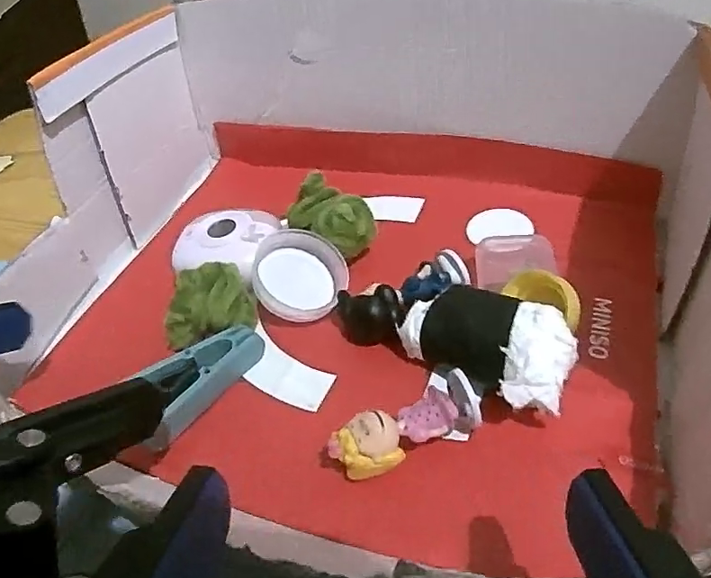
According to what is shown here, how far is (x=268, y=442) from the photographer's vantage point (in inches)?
7.38

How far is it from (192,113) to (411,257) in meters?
0.17

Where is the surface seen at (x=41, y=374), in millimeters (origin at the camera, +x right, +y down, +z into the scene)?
(-145, 37, 224)

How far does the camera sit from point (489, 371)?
0.18m

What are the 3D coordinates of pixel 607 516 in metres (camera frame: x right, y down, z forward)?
(0.045, 0.040, 0.086)

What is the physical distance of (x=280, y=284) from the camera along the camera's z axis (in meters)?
0.23

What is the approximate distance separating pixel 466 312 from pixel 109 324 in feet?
0.54

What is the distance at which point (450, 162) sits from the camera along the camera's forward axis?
0.29m

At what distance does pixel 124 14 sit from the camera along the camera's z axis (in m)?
1.37

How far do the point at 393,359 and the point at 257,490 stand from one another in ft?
0.24

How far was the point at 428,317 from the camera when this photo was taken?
0.20 metres

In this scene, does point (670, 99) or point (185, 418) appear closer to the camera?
point (185, 418)

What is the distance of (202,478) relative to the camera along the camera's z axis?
0.10 meters

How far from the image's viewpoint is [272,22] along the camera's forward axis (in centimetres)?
27.1

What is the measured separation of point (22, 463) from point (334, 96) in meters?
0.24

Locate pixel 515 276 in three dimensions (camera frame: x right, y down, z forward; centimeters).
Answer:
(6.0, -0.5, 20.5)

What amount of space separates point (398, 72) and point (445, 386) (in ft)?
0.55

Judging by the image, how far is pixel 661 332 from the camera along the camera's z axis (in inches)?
7.87

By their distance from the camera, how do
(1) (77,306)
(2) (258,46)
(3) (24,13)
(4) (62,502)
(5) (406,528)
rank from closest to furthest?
(5) (406,528) < (4) (62,502) < (1) (77,306) < (2) (258,46) < (3) (24,13)

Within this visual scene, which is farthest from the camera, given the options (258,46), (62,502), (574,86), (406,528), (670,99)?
(258,46)

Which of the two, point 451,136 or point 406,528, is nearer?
point 406,528

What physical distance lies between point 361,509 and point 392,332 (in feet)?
0.24

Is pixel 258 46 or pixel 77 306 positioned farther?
pixel 258 46
